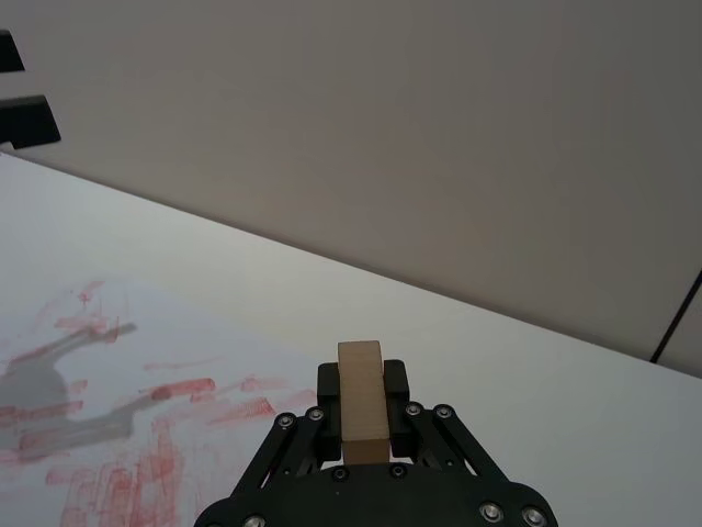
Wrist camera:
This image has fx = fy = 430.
1. For this image, is the camera closer to the stamp at <362, 403> or not, when compared with the red-smeared paper at <100, 407>? Answer yes or no.
yes
2. From where this photo was taken, how far away is point <64, 430>?
~10.7 inches
3. Pick the farther one: point <251, 138> or point <582, 67>.
point <251, 138>
4. How far is point <225, 236> from where the picture was taken?
~19.8 inches
5. point <555, 452> or point <337, 320> nearer to camera
point <555, 452>
